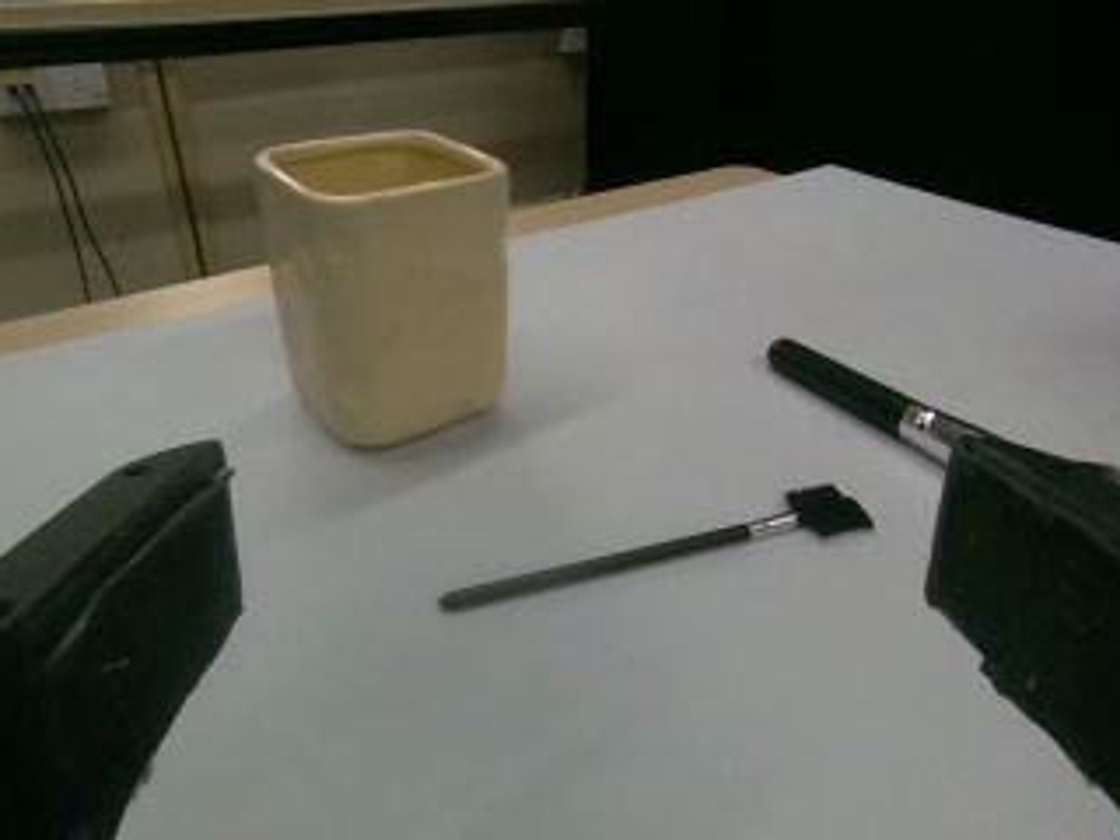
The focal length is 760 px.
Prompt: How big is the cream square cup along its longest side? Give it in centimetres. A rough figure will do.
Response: 13 centimeters

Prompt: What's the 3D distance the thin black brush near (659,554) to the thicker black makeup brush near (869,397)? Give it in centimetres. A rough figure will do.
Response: 14 centimeters

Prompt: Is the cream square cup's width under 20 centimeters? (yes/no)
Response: Yes

